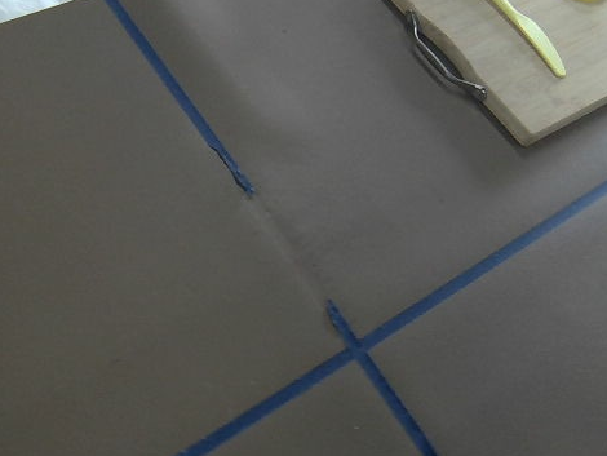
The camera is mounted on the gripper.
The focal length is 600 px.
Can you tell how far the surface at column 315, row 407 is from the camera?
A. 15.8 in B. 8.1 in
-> A. 15.8 in
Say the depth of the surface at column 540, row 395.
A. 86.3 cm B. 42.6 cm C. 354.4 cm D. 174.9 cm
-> B. 42.6 cm
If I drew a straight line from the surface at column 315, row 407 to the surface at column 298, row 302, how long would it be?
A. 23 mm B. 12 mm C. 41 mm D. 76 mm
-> D. 76 mm
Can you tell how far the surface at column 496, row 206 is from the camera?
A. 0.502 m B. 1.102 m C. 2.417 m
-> A. 0.502 m
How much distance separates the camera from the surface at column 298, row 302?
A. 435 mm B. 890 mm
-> A. 435 mm
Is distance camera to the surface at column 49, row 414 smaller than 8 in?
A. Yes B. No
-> B. No
